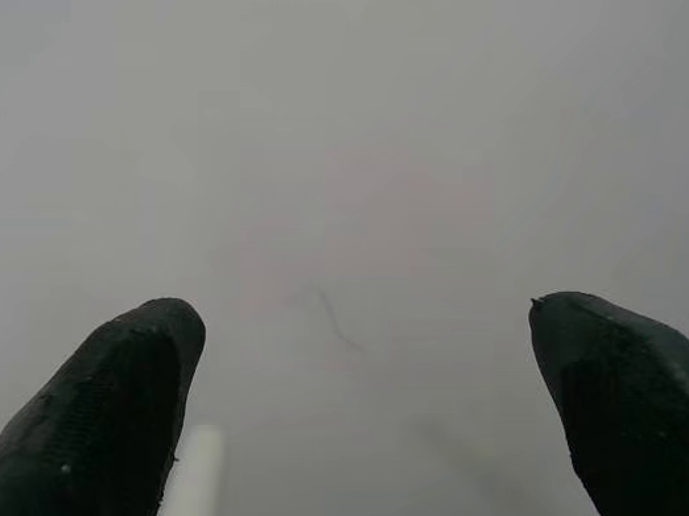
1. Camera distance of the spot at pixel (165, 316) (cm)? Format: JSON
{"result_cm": 8.8}
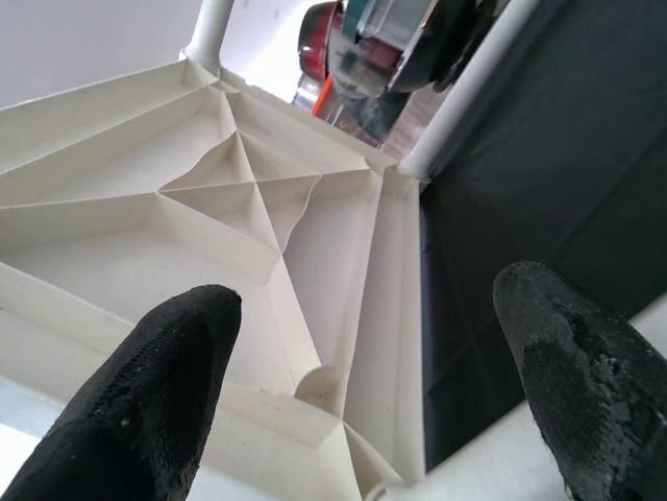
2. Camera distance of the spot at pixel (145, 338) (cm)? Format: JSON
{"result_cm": 6.9}
